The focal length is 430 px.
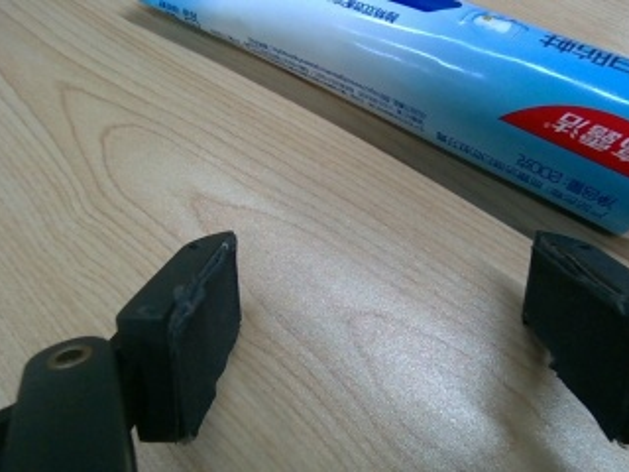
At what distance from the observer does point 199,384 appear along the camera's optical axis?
0.235 feet

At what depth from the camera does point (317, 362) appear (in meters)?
0.101

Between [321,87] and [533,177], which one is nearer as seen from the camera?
[533,177]

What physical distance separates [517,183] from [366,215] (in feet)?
0.138

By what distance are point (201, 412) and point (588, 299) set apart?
0.067 meters

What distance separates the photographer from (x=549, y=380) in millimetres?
95

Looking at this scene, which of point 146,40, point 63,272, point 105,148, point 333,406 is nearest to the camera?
point 333,406

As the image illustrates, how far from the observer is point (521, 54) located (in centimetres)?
9.9

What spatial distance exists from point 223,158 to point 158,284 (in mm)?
70

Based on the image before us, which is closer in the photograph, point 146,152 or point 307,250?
point 307,250

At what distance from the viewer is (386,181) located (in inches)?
4.93

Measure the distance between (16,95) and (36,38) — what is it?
0.102ft

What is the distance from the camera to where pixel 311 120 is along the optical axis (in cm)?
13.9

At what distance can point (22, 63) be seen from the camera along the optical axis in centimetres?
16.4

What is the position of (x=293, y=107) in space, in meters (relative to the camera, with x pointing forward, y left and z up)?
(0.143, 0.007, 0.043)

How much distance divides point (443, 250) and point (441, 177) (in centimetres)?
2.4

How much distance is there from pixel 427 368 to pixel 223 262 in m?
0.053

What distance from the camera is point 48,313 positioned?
0.113 meters

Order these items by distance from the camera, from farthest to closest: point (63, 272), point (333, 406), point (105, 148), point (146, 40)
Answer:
point (146, 40)
point (105, 148)
point (63, 272)
point (333, 406)

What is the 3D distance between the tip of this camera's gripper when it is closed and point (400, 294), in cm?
1.0

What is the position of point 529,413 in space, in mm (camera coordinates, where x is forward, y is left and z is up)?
(91, -48, -40)

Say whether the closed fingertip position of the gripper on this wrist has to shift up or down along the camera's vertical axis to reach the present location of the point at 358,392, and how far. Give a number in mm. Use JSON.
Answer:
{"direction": "down", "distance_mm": 29}

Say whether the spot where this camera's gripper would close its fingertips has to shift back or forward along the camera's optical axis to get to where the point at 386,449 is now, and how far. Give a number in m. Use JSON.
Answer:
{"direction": "back", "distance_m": 0.020}

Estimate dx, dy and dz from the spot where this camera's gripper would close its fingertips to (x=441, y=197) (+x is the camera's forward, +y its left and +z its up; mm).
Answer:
(10, -20, 18)

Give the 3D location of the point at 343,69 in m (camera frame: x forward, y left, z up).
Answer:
(0.124, -0.009, 0.048)

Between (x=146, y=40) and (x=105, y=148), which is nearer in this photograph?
(x=105, y=148)

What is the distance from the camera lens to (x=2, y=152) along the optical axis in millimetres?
142
